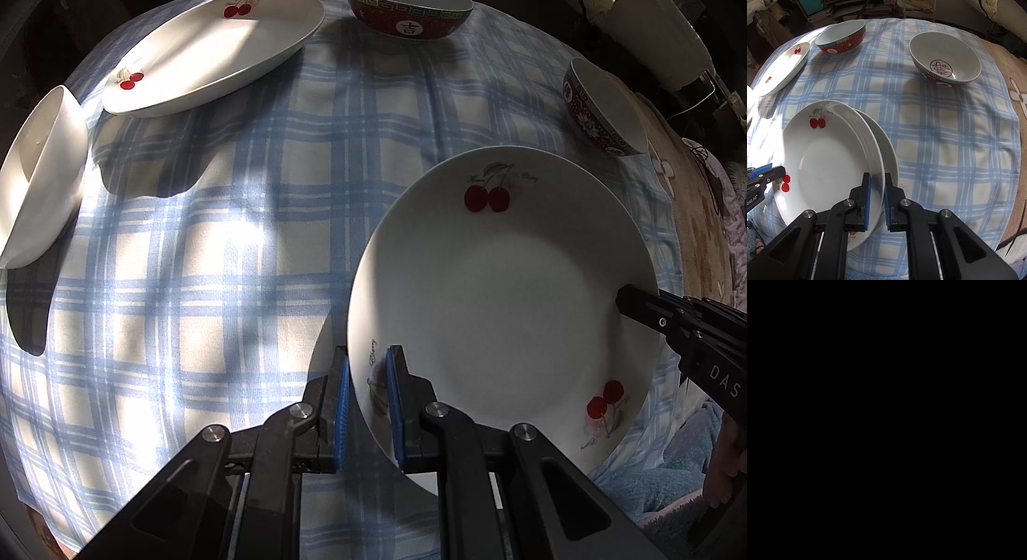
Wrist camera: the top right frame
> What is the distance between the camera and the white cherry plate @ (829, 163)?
16 centimetres
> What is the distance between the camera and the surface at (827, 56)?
23 centimetres
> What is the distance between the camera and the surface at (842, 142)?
16 centimetres
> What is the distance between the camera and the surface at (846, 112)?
14 centimetres
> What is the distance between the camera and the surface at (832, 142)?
16 centimetres
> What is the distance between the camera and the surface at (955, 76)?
18 centimetres
